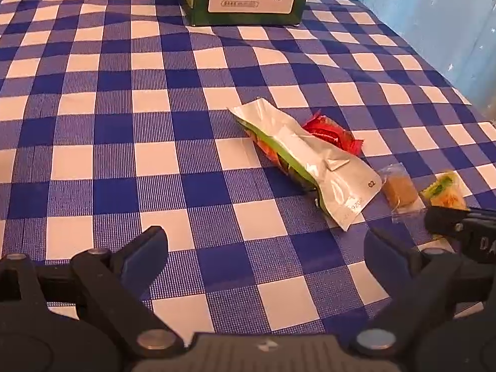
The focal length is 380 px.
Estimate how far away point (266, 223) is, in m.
0.218
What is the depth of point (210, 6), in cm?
35.6
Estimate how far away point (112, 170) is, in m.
0.220
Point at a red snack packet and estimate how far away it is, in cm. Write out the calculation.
Location: (320, 125)
Opposite edges: (309, 119), (360, 151)
Span in pixels = √((360 - 309)² + (151 - 119)²) = 60 px
Actual span ≈ 4.5 cm
Depth = focal length · actual span / span in pixels = 380 · 4.5 / 60 = 28.5 cm
